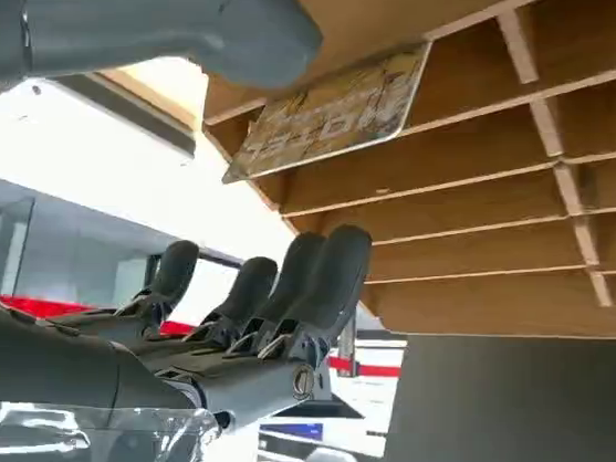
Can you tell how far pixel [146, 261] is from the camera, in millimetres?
4077mm
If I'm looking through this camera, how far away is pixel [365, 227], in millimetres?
201mm
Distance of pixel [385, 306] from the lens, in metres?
0.241m
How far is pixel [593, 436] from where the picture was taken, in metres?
0.230m
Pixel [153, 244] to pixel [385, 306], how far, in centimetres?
367.7cm
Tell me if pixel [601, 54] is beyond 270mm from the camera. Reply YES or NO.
NO
